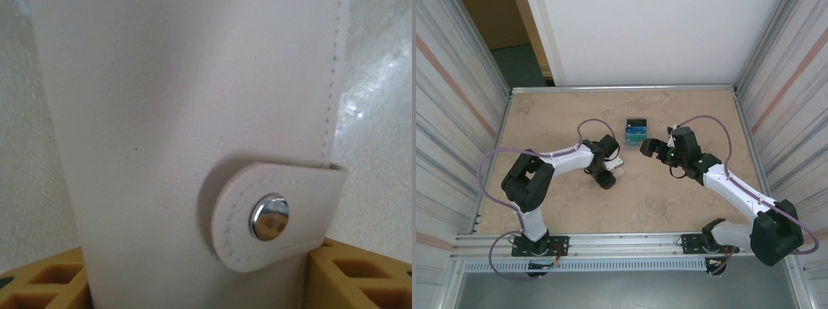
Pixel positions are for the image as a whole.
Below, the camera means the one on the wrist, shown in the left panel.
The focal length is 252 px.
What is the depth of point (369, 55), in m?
0.075
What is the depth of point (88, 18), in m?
0.042
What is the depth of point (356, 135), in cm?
8.3
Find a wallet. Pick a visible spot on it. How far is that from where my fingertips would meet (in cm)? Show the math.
Where the fingertips would meet: at (205, 244), depth ≈ 9.4 cm
Wallet: at (193, 129), depth ≈ 4.9 cm
Ahead = object depth - fingertip depth = 4.9 - 9.4 = -4.5 cm
Right of the fingertips ≈ -0.3 cm
Down from the fingertips ≈ -3.9 cm
Total distance = sqrt(ahead^2 + right^2 + down^2) = sqrt((-4.5)^2 + (-0.3)^2 + (-3.9)^2) = 6.0 cm
